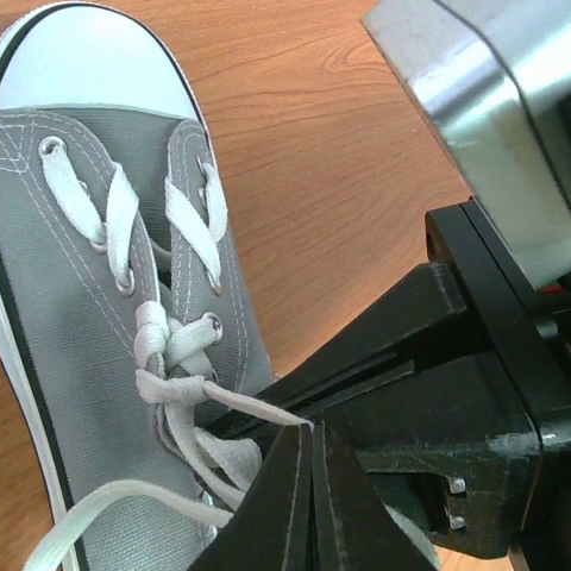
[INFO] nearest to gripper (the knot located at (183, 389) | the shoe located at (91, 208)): The knot.
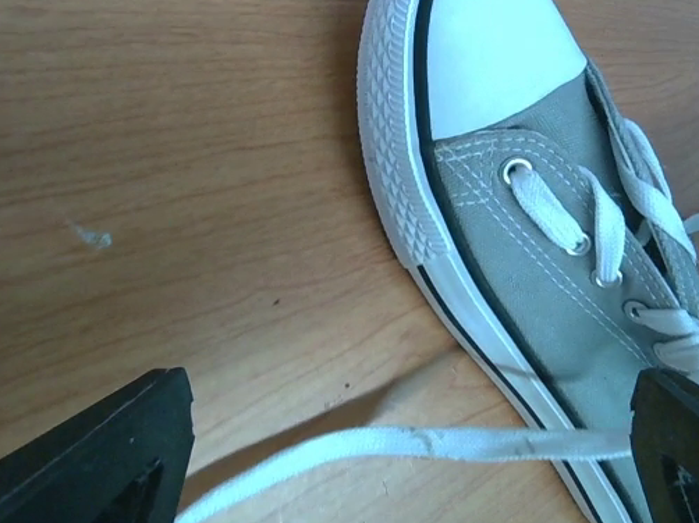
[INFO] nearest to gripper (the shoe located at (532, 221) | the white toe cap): The shoe.
